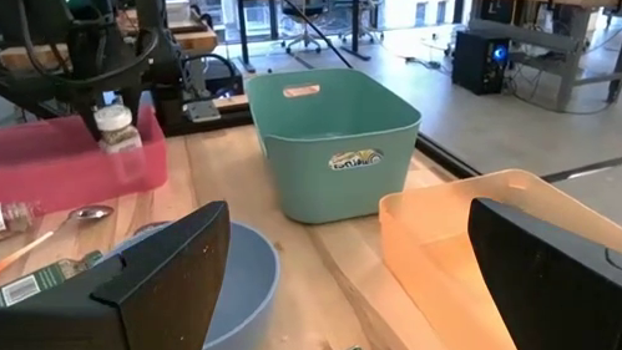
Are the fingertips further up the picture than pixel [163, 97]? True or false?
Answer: False
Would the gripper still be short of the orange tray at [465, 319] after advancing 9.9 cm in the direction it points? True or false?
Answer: True
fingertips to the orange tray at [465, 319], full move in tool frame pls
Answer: Right by 9.9 cm, down by 17.1 cm and forward by 14.8 cm
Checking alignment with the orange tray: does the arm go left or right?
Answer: Right
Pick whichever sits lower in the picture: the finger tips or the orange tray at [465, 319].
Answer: The orange tray at [465, 319]
